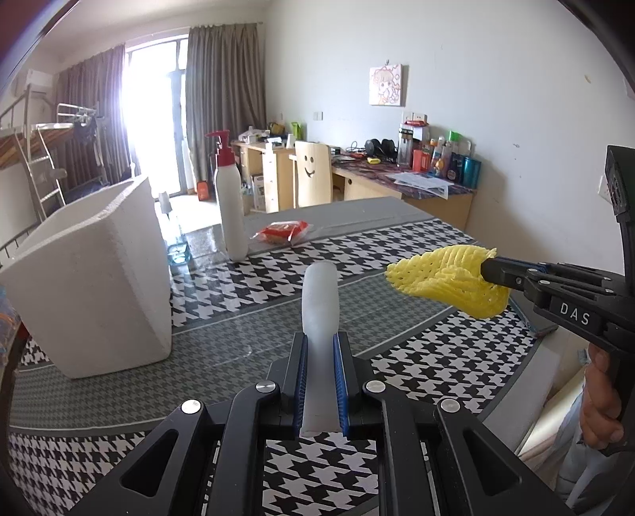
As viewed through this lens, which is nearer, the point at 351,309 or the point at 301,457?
the point at 301,457

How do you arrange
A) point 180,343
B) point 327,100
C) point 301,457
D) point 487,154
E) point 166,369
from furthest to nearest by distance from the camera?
point 327,100 → point 487,154 → point 180,343 → point 166,369 → point 301,457

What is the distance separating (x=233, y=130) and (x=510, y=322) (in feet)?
11.915

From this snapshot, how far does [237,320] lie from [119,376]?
0.507ft

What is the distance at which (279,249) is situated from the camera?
1.256 feet

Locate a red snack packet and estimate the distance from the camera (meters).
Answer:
(284, 232), 0.391 meters

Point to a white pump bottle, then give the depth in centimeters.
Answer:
(230, 199), 30.1 centimeters

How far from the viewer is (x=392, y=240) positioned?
1.373 feet

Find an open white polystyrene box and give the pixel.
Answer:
(99, 278)

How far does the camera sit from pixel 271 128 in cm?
242.6

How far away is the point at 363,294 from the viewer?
29.8 cm

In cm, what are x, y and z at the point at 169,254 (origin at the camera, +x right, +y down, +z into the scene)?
(-23.7, -3.5, 33.4)

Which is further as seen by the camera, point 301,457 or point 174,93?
point 174,93

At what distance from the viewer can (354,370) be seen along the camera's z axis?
87 millimetres

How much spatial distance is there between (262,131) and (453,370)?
9.670 feet

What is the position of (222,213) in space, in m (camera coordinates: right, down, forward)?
(-0.133, -0.087, 0.311)

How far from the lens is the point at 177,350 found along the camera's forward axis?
21.5 centimetres

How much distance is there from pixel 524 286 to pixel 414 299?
0.594 feet

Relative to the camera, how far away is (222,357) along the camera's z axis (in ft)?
0.706

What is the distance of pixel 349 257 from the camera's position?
368mm
